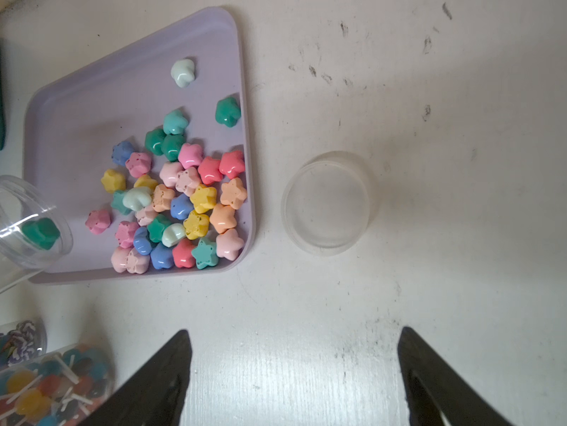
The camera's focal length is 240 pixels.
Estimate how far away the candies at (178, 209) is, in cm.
20.3
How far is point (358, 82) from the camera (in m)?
0.184
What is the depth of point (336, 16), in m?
0.194
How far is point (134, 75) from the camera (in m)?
0.262
